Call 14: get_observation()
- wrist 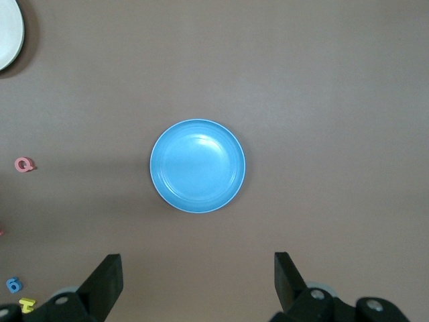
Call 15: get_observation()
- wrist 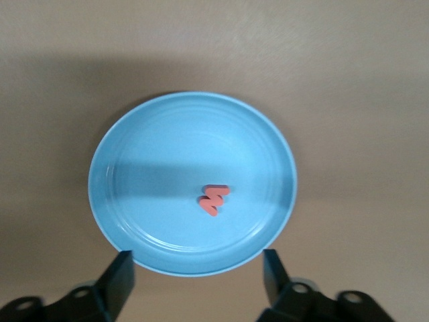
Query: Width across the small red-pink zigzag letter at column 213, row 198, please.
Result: 1.0 inches
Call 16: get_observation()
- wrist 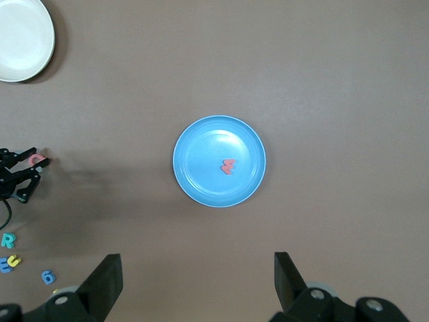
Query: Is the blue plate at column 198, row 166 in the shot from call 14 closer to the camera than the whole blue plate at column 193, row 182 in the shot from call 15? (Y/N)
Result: N
